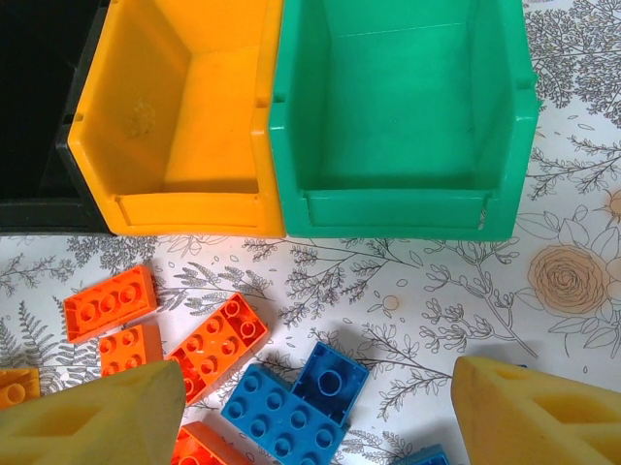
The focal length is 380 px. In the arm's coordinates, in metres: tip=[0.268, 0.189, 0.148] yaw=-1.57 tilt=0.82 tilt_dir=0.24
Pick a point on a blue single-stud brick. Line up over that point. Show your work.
Blue single-stud brick: at (331, 382)
Going straight down, the gripper lands at: (374, 372)
Gap right in the image ≈ -0.022 m
Gap up in the image ≈ -0.004 m
Image right, in the arm's axes = (cos(yaw), sin(yaw)) = (cos(-1.57), sin(-1.57)) = (0.001, -1.000)
Image up, in the arm's axes = (-sin(yaw), cos(yaw)) = (1.000, 0.001)
Move = gap right · image right + gap up · image up = -0.022 · (0.001, -1.000) + (-0.004) · (1.000, 0.001) = (-0.004, 0.022) m
New position = tip + move = (0.268, 0.189) + (-0.004, 0.022) = (0.264, 0.211) m
Length of the move = √((-0.004)² + 0.022²) = 0.022 m
Lined up to begin with (within 0.02 m)? 0.022 ≥ 0.02, so no
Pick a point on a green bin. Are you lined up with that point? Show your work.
Green bin: at (406, 106)
Going straight down, the gripper lands at: (374, 372)
Gap right in the image ≈ 0.035 m
Gap up in the image ≈ 0.170 m
Image right, in the arm's axes = (cos(yaw), sin(yaw)) = (cos(-1.57), sin(-1.57)) = (0.001, -1.000)
Image up, in the arm's axes = (-sin(yaw), cos(yaw)) = (1.000, 0.001)
Move = gap right · image right + gap up · image up = 0.035 · (0.001, -1.000) + 0.170 · (1.000, 0.001) = (0.170, -0.035) m
New position = tip + move = (0.268, 0.189) + (0.170, -0.035) = (0.438, 0.154) m
Length of the move = √(0.170² + (-0.035)²) = 0.174 m
Lined up (within 0.02 m)? 0.174 ≥ 0.02, so no
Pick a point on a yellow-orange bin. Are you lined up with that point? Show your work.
Yellow-orange bin: at (169, 139)
Going straight down, the gripper lands at: (374, 372)
Gap right in the image ≈ -0.142 m
Gap up in the image ≈ 0.170 m
Image right, in the arm's axes = (cos(yaw), sin(yaw)) = (cos(-1.57), sin(-1.57)) = (0.001, -1.000)
Image up, in the arm's axes = (-sin(yaw), cos(yaw)) = (1.000, 0.001)
Move = gap right · image right + gap up · image up = -0.142 · (0.001, -1.000) + 0.170 · (1.000, 0.001) = (0.170, 0.142) m
New position = tip + move = (0.268, 0.189) + (0.170, 0.142) = (0.438, 0.331) m
Length of the move = √(0.170² + 0.142²) = 0.222 m
Lined up (within 0.02 m)? 0.222 ≥ 0.02, so no
